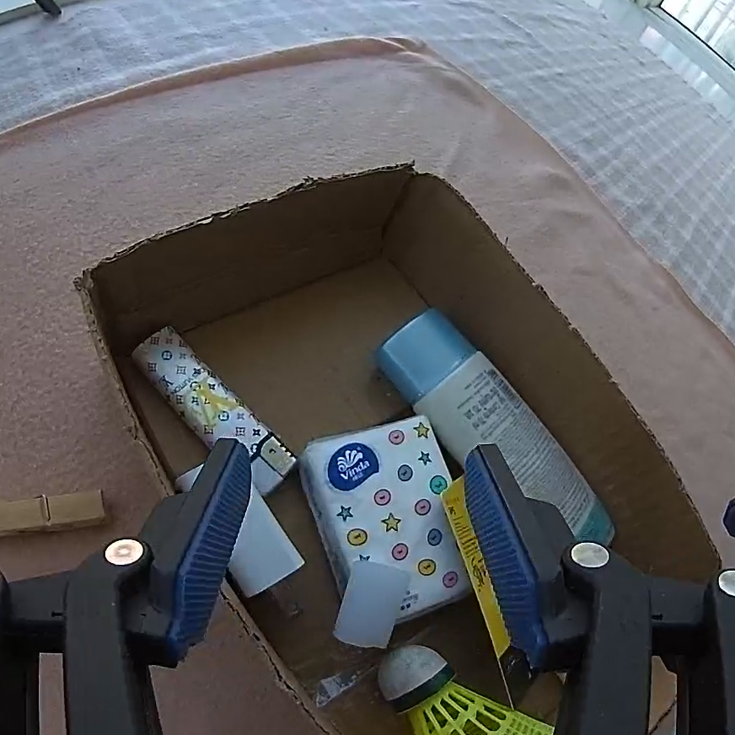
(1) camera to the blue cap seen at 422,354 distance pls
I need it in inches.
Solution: 8.7 in.
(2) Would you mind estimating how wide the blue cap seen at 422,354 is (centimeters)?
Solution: My estimate is 3.8 cm.
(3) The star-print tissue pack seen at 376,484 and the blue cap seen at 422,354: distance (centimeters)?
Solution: Roughly 6.2 cm in a straight line.
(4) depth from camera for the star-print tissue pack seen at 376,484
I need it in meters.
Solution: That's 0.185 m.
